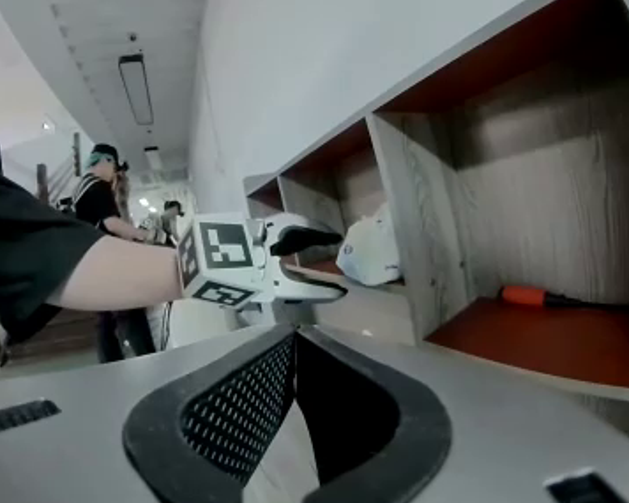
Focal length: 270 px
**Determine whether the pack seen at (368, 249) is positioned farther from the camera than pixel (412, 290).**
yes

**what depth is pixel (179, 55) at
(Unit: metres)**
approx. 1.783 metres

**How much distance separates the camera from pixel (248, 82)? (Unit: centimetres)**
approx. 94.7 centimetres

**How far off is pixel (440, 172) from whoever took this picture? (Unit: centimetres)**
approx. 31.4 centimetres

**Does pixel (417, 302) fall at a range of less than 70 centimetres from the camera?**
yes

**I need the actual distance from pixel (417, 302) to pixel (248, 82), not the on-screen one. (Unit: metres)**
approx. 1.076 metres

